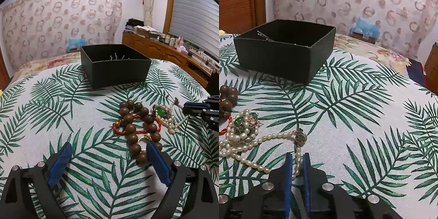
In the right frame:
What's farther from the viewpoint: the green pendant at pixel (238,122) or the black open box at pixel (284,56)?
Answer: That would be the black open box.
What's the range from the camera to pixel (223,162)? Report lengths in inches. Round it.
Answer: Pixel (223,162) sits about 4 inches away.
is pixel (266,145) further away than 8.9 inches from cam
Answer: No
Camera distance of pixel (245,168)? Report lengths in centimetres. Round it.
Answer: Around 11 centimetres.
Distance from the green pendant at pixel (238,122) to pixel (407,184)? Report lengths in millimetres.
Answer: It comes to 189 millimetres.
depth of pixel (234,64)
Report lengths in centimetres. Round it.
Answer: About 22 centimetres from the camera.
